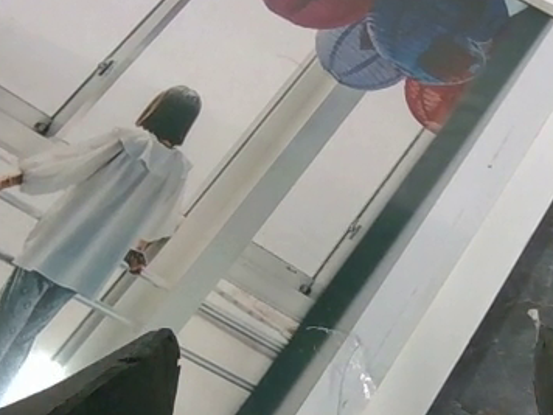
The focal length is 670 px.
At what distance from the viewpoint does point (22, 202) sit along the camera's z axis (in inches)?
12.01

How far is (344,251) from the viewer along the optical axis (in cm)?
28.6

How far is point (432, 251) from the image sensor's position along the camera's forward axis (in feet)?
0.91

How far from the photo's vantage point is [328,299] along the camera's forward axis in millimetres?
276

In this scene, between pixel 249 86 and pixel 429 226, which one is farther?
pixel 249 86

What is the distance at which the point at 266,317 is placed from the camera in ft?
0.91

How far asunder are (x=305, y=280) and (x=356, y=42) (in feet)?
0.40

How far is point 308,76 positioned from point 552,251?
0.14 m

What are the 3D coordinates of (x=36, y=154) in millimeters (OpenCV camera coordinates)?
(-104, -22, 313)

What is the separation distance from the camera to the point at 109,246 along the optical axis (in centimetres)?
30.0

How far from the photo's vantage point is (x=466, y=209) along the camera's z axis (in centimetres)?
28.4

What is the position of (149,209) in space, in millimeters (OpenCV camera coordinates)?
(-54, 1, 305)

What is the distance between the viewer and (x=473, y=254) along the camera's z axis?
274 mm

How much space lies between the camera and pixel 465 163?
0.29 m

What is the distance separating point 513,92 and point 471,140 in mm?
34

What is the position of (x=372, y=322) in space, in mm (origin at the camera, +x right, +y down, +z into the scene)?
(39, 47, 268)

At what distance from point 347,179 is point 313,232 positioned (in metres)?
0.03

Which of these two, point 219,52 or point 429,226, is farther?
point 219,52

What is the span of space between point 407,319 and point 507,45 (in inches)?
5.86

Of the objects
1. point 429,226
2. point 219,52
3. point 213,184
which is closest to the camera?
point 429,226

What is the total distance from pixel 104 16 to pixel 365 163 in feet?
0.48

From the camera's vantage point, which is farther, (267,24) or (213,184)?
(267,24)

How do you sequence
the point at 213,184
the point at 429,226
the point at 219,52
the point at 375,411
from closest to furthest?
the point at 375,411
the point at 429,226
the point at 213,184
the point at 219,52
